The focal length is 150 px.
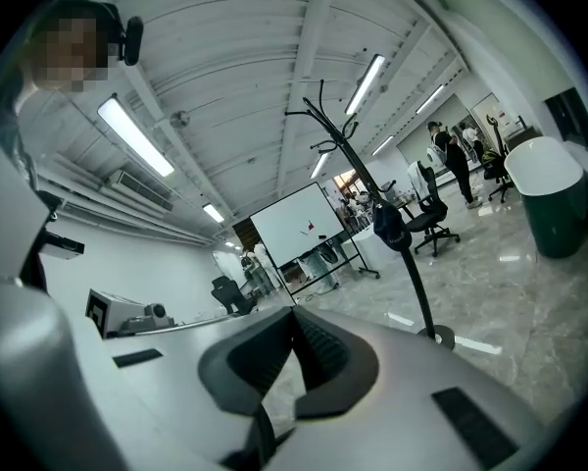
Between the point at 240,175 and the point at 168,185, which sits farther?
the point at 240,175

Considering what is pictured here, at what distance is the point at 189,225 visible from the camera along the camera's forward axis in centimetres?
372.1

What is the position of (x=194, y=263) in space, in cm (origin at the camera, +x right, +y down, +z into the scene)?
(-288.3, 81.6, 377.4)

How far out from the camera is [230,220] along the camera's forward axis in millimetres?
4523

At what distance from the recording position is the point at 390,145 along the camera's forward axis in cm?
440.2

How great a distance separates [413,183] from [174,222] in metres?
5.006

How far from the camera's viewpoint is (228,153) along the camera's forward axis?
2.323m

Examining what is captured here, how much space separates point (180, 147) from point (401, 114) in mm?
5420

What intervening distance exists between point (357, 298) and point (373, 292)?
0.752 feet

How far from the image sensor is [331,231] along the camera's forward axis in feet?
7.286

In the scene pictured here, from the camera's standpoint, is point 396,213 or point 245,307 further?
point 245,307

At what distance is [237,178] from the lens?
316.1 cm

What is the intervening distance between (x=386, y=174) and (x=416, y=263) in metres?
4.466

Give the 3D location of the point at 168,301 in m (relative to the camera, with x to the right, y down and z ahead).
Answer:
(-2.412, 1.280, 2.183)

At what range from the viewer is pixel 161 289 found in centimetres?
216.5

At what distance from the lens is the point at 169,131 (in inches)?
43.78

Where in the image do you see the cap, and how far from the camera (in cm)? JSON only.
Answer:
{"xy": [391, 225], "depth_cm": 56.7}
